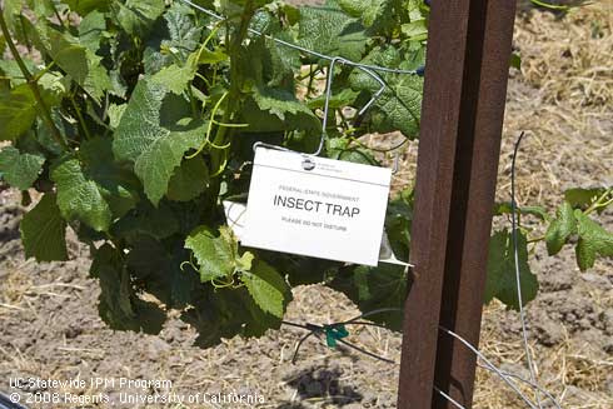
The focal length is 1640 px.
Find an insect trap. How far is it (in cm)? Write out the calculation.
Location: (317, 200)
Opposite edges: (224, 203), (387, 203)
Span in the image = 387 - 224 = 163 px
Physical span ~ 15.8 cm
Depth = focal length * physical span / span in the image = 1640 * 15.8 / 163 = 159.0 cm
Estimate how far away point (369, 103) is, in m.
1.741
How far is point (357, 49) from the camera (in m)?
1.793
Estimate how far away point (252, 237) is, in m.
1.605
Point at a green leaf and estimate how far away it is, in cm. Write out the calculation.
Location: (157, 135)
Opposite edges: (154, 204), (158, 84)
Span in the image = sqrt((158 - 154)**2 + (204 - 84)**2) = 120 px
Physical span ~ 12.1 cm
Depth = focal length * physical span / span in the image = 1640 * 12.1 / 120 = 165.4 cm
